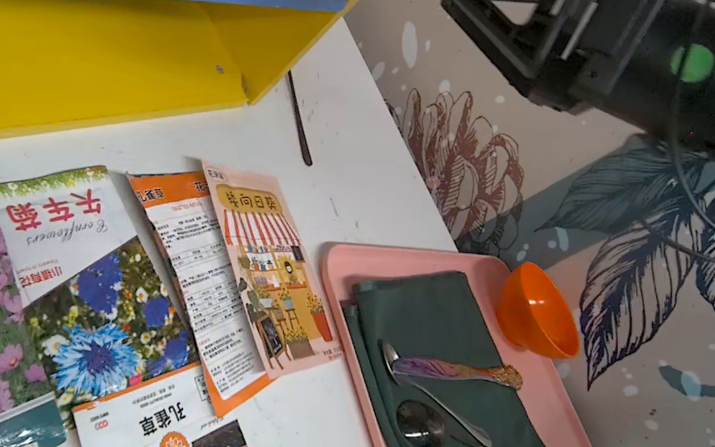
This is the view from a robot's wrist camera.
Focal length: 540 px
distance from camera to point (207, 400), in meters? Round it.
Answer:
The distance between the lens and point (207, 400) is 0.36 metres.
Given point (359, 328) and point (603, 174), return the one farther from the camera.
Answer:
In this photo, of point (359, 328) and point (603, 174), the more distant one is point (603, 174).
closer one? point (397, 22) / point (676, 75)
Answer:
Between point (397, 22) and point (676, 75), the lens is nearest to point (676, 75).
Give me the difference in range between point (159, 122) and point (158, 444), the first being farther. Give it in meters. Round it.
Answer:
Behind point (158, 444), at a greater camera distance, sits point (159, 122), by 0.12 metres.
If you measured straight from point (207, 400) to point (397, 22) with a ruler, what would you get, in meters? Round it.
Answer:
Between point (207, 400) and point (397, 22), the distance is 0.67 metres.
